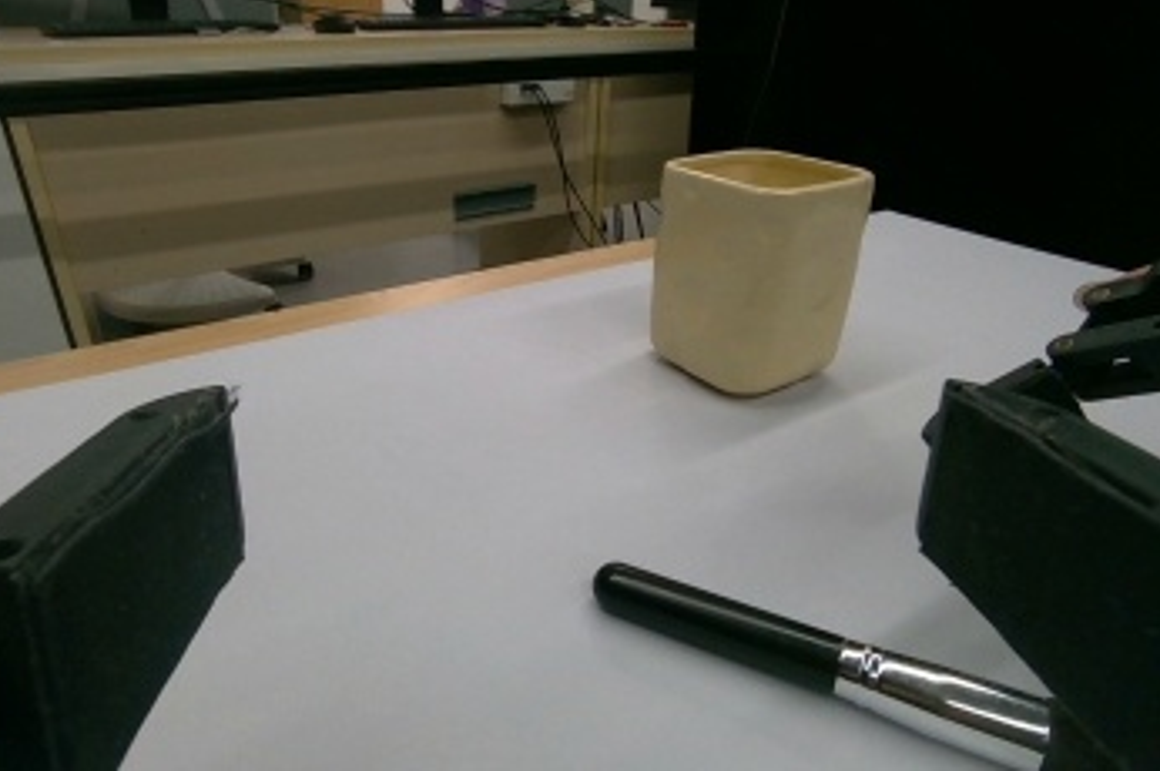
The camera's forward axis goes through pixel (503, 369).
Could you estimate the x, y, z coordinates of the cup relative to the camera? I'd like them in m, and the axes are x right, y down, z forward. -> [0.118, -0.072, 0.328]
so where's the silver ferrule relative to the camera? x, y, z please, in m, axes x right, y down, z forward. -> [0.127, 0.091, 0.199]
